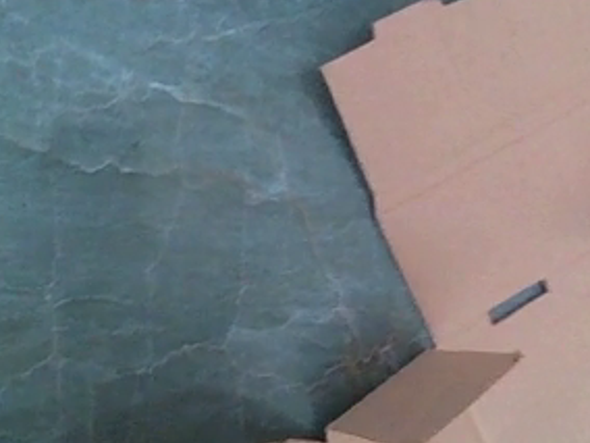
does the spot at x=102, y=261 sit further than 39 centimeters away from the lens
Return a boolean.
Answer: False
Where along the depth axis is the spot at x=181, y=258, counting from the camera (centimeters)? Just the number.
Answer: 21
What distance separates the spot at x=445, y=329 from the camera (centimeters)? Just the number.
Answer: 23
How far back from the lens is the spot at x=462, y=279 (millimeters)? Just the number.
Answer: 227
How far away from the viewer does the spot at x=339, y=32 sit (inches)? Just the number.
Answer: 8
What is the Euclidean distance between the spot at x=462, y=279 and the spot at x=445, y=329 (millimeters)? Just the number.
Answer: 15
